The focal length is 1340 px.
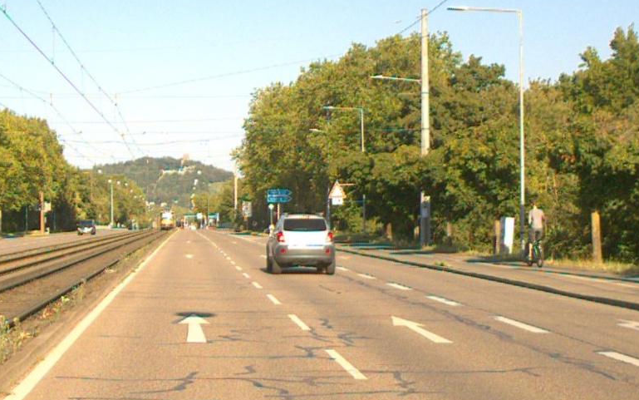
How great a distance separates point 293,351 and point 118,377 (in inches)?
127

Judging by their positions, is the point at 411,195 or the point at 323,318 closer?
the point at 323,318

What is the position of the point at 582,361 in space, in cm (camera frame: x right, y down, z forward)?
(290, 170, 1508)

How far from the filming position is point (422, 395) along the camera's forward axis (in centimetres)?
1180

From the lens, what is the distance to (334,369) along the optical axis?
45.0ft

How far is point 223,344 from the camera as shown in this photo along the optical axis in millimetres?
16287

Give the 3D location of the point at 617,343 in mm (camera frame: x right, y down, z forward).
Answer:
(3720, 1709, 17083)

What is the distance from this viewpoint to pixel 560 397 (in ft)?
39.1

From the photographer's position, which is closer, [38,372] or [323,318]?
[38,372]

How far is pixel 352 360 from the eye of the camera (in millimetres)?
14573

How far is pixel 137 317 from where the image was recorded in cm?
2048

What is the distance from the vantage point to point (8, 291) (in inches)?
1165

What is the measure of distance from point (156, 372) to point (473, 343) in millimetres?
4975

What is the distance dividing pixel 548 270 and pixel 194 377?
23.9 m

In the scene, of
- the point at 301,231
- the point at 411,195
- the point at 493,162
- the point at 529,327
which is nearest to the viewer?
the point at 529,327

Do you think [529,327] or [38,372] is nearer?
[38,372]

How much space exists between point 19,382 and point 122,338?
4632 millimetres

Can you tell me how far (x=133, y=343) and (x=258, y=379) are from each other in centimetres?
385

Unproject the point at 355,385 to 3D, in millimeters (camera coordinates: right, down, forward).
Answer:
(325, 1639, 12500)

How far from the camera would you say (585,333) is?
18671mm

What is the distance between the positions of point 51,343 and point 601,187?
90.1 ft

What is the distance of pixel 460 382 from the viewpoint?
12763 millimetres

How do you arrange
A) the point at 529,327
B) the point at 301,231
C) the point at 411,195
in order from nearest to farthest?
the point at 529,327
the point at 301,231
the point at 411,195
